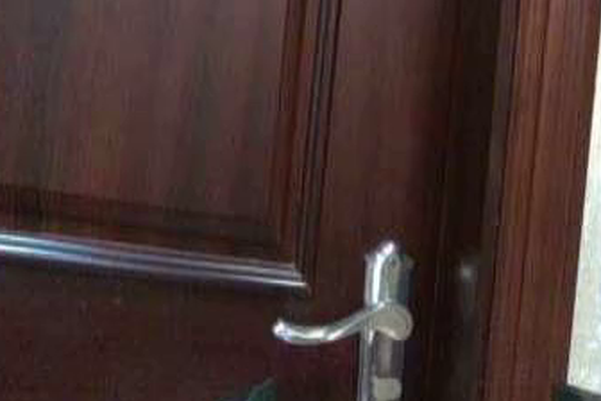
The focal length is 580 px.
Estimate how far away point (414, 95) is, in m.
0.534
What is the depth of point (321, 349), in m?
0.514
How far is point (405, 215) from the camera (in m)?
0.534
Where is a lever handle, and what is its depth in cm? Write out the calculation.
Position in the image: (387, 317)
Edge pixels: (274, 326), (411, 320)
Apparent size = √((411 − 274)² + (326 − 320)²) = 137 px
Real size ≈ 11.3 cm
Distance from the camera = focal length × real size / apparent size = 580 × 11.3 / 137 = 47.8 cm
